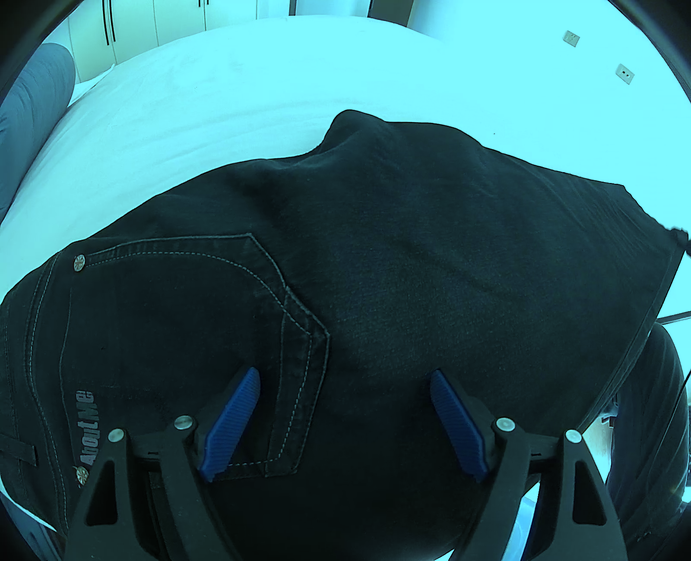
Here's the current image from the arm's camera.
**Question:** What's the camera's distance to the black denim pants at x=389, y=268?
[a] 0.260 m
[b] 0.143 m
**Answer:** [b]

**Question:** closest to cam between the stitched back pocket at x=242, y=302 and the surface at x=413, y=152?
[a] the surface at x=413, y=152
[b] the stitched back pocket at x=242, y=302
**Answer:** [b]

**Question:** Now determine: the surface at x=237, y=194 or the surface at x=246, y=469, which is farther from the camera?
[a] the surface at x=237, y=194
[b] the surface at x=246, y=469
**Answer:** [a]

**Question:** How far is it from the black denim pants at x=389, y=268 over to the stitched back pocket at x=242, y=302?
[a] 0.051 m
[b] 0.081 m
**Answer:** [b]

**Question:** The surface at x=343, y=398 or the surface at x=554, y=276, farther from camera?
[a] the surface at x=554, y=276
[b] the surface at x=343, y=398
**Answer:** [a]

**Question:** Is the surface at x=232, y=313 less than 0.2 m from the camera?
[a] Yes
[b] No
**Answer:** [a]

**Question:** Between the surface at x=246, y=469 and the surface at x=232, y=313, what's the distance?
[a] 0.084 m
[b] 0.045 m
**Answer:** [a]

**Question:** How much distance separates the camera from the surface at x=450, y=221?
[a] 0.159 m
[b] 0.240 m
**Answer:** [a]

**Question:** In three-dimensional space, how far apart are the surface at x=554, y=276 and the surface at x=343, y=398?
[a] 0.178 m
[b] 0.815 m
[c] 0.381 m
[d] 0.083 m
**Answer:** [a]

